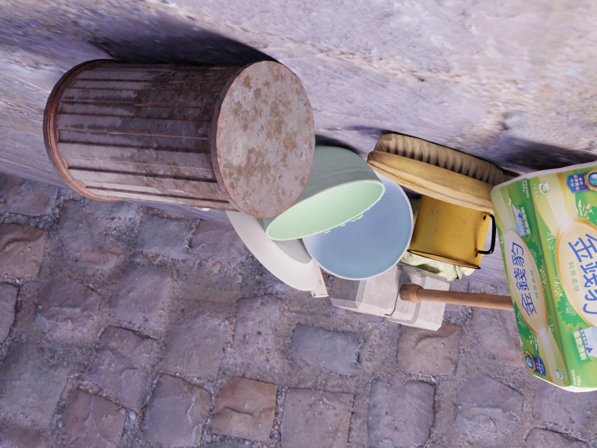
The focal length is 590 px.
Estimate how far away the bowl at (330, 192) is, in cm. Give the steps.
Opposite edges: (341, 147), (274, 240)
Real span ~ 13.6 cm
Span in pixels = sqrt((341 - 274)**2 + (240 - 147)**2) = 115 px
Depth = focal length * real span / span in pixels = 590 * 13.6 / 115 = 69.8 cm
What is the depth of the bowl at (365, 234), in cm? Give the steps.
Opposite edges: (321, 268), (406, 194)
Real span ~ 15.4 cm
Span in pixels = sqrt((406 - 321)**2 + (268 - 194)**2) = 113 px
Depth = focal length * real span / span in pixels = 590 * 15.4 / 113 = 80.4 cm
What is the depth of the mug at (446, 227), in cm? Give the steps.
Opposite edges: (414, 223), (494, 244)
Real span ~ 10.9 cm
Span in pixels = sqrt((494 - 414)**2 + (244 - 223)**2) = 83 px
Depth = focal length * real span / span in pixels = 590 * 10.9 / 83 = 77.5 cm
